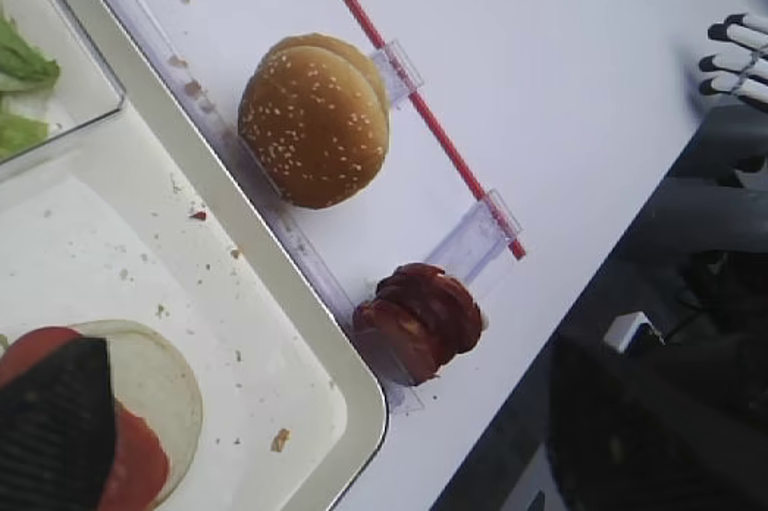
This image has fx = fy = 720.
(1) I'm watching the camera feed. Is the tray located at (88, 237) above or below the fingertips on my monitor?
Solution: above
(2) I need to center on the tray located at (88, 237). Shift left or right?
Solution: left
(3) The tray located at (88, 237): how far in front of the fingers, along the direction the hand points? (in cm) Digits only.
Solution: 22.3
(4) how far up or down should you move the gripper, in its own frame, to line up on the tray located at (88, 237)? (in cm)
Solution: 6.7 down
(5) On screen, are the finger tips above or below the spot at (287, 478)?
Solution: above
